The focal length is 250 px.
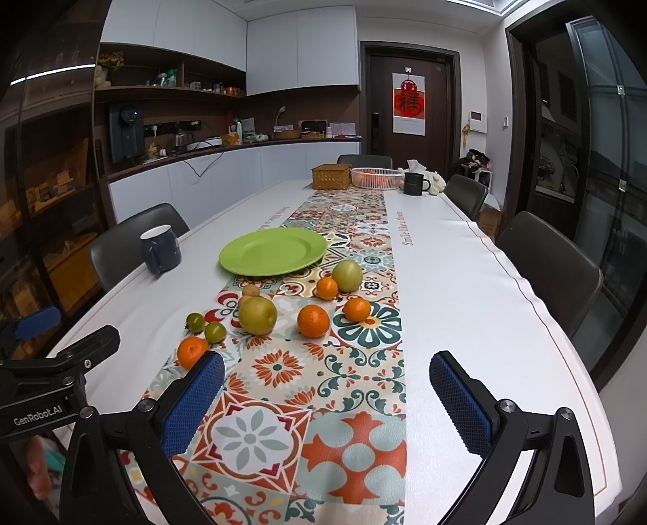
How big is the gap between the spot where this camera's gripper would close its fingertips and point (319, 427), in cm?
12.8

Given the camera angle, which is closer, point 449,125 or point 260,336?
point 260,336

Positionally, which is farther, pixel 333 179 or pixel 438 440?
pixel 333 179

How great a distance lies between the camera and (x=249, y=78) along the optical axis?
1.658 meters

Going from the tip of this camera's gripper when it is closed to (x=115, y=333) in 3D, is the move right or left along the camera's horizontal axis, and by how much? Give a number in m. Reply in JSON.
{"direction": "left", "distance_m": 0.143}

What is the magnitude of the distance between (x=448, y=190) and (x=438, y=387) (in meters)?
1.154

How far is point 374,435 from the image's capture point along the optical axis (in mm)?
194

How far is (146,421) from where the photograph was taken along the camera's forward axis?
5.3 cm

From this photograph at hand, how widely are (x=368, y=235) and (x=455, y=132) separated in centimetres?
214.2

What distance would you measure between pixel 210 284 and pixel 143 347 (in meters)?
0.177

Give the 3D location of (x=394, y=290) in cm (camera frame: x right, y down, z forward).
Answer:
(11.0, 2.0, 39.5)

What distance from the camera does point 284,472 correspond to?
16.3cm

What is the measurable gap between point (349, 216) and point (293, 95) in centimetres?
205.6

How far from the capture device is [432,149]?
2160 mm

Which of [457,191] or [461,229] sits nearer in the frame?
[461,229]

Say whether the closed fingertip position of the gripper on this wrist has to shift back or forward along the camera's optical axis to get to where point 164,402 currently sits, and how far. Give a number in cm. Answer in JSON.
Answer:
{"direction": "back", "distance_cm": 6.4}

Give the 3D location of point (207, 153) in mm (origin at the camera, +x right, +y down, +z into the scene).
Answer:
(-768, -800, 1326)

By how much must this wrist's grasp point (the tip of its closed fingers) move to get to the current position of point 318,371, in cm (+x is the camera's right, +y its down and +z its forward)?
(-1.1, 6.7, 13.4)

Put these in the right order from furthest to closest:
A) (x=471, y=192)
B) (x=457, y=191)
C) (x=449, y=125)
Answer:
(x=449, y=125) > (x=457, y=191) > (x=471, y=192)

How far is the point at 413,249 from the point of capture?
0.528 meters

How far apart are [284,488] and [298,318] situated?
7.78 inches

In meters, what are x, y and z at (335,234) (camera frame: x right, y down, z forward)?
(0.021, -0.107, 0.602)

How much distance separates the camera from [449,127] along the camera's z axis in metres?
1.984

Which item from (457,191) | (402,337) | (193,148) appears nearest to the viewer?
(402,337)

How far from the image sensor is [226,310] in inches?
14.05

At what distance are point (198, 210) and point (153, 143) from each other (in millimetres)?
660

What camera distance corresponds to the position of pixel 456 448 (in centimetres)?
16.9
